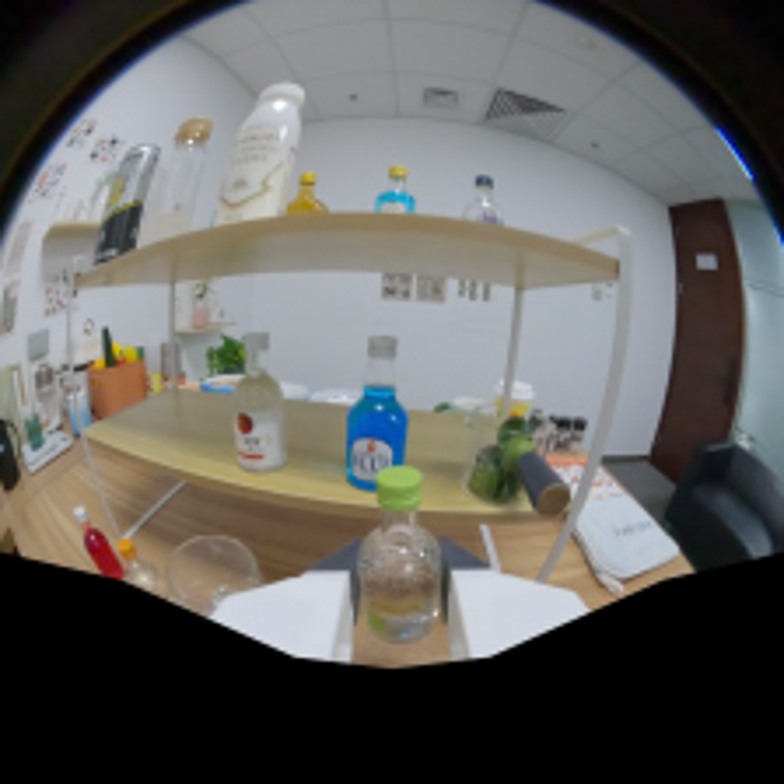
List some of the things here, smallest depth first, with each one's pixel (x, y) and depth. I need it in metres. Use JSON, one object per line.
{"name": "clear glass bowl", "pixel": [201, 572], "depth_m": 0.150}
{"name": "clear glass liquor bottle", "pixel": [376, 425], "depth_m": 0.185}
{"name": "clear glass liquor bottle", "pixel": [260, 435], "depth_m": 0.193}
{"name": "clear glass liquor bottle", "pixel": [484, 208], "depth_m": 0.237}
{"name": "clear glass liquor bottle", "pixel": [393, 201], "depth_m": 0.238}
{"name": "wooden two-tier shelf", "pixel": [190, 435], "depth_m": 0.243}
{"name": "small yellow bottle", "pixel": [306, 201], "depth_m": 0.252}

